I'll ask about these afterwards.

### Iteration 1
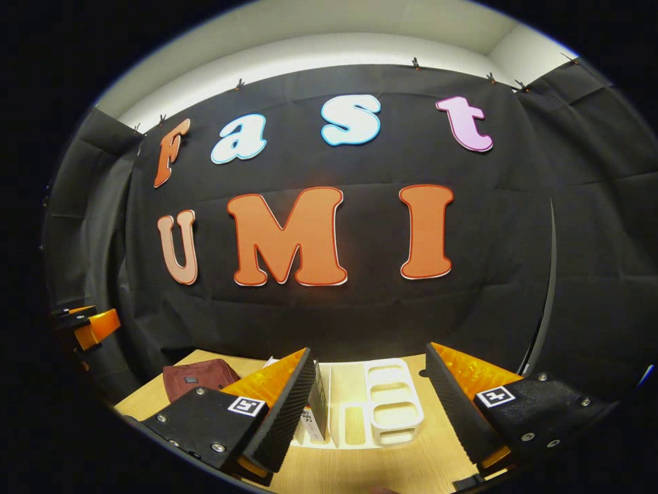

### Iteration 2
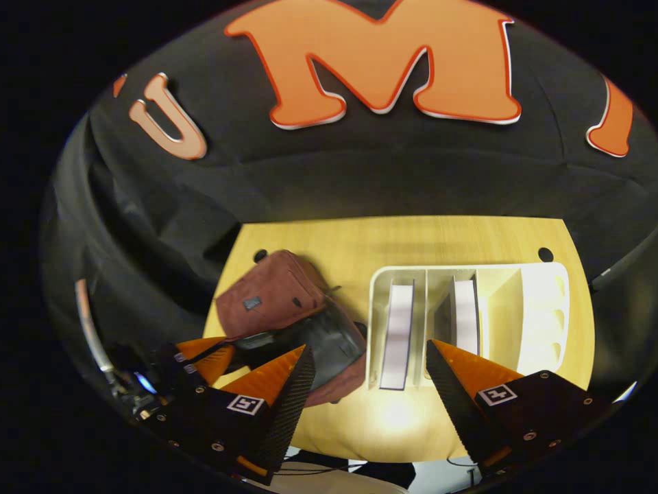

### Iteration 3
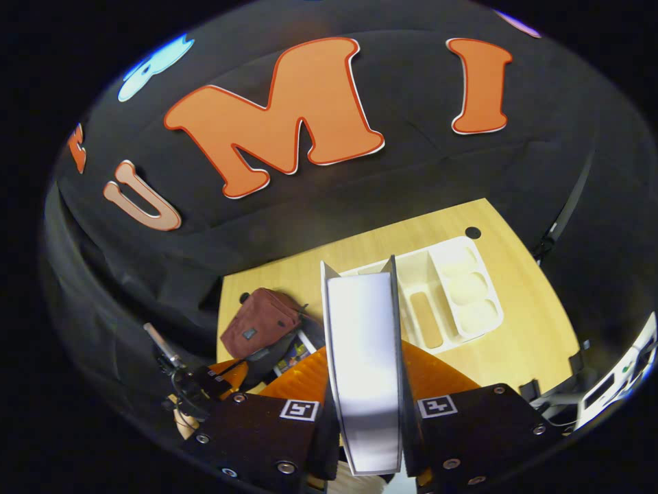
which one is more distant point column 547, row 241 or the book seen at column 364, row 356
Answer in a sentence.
Of the two, point column 547, row 241 and the book seen at column 364, row 356, the farther is point column 547, row 241.
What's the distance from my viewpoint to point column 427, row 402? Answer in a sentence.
The distance between the lens and point column 427, row 402 is 58mm.
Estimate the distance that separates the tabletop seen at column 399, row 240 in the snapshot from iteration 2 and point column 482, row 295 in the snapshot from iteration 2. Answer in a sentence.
Point column 482, row 295 in the snapshot from iteration 2 lies at a distance from the tabletop seen at column 399, row 240 in the snapshot from iteration 2 of about 261mm.
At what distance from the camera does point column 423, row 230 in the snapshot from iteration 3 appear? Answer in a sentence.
The camera is separated from point column 423, row 230 in the snapshot from iteration 3 by 658mm.
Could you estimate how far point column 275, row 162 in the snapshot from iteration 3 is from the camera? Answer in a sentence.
The distance from the camera to point column 275, row 162 in the snapshot from iteration 3 is 397mm.
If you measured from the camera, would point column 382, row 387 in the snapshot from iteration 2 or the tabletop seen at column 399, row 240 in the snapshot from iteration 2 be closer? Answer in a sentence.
Between point column 382, row 387 in the snapshot from iteration 2 and the tabletop seen at column 399, row 240 in the snapshot from iteration 2, the one that comes first in depth is point column 382, row 387 in the snapshot from iteration 2.
